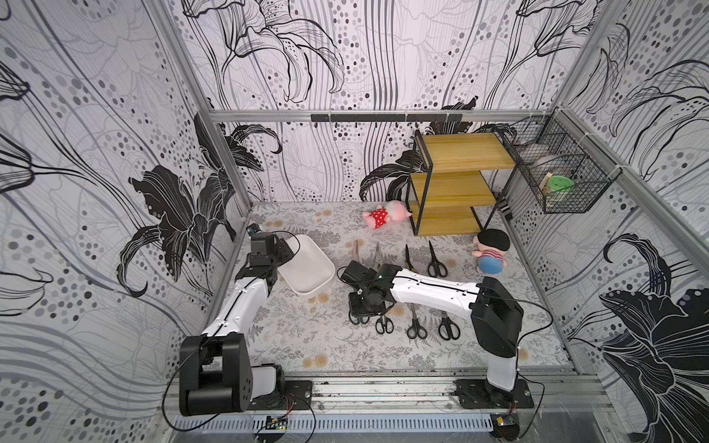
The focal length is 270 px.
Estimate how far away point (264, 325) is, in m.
0.886
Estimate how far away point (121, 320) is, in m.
0.632
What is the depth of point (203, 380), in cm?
41.6
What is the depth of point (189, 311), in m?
0.878
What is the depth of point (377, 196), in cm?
125.7
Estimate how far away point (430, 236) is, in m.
1.120
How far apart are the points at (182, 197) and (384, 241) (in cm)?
71.7
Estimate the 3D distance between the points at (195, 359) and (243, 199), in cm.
91.1
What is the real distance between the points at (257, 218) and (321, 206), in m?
0.288
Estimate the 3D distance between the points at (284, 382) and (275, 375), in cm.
5.8
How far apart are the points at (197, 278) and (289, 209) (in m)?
0.462
